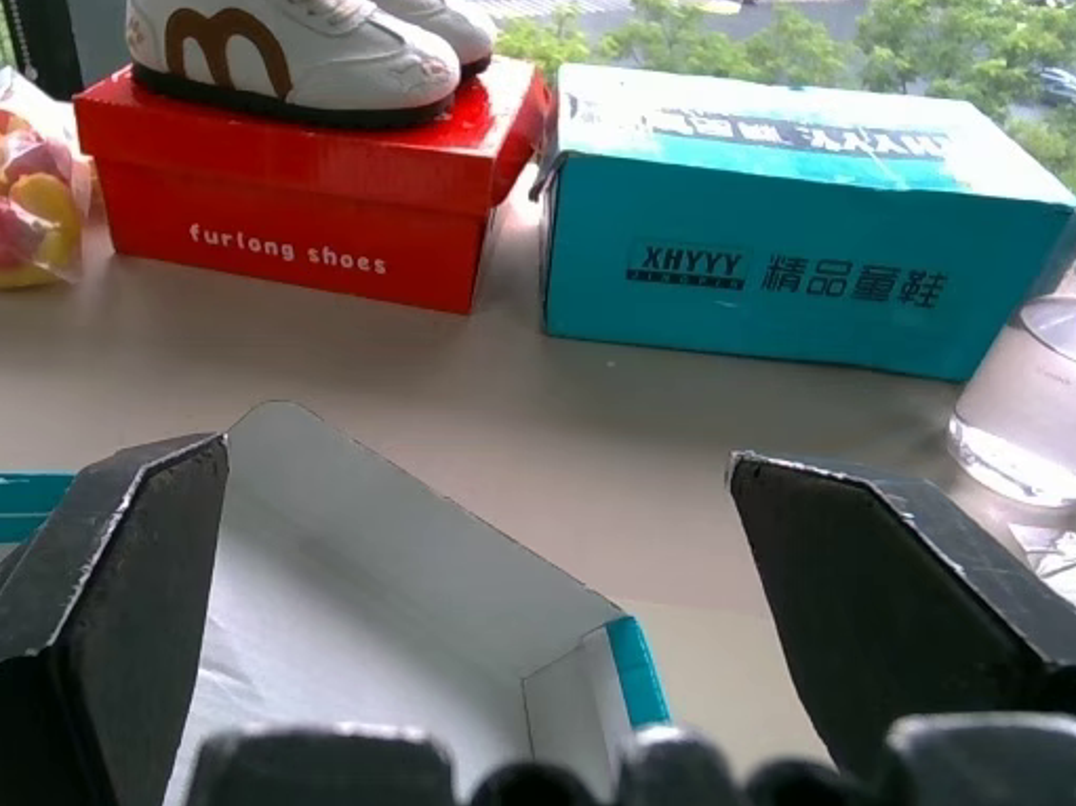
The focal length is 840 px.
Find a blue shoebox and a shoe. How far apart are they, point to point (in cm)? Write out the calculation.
Blue shoebox: at (731, 215), depth ~ 38.9 cm
Shoe: at (249, 28), depth ~ 39.6 cm
Gap across the image ~ 24.6 cm
Depth gap = 39.6 - 38.9 = 0.7 cm
Straight-line distance = sqrt(gap across the image**2 + depth gap**2) = sqrt(24.6**2 + 0.7**2) = 24.6 cm
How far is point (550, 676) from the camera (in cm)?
24.4
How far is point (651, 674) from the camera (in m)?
0.21
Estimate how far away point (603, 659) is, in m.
0.23
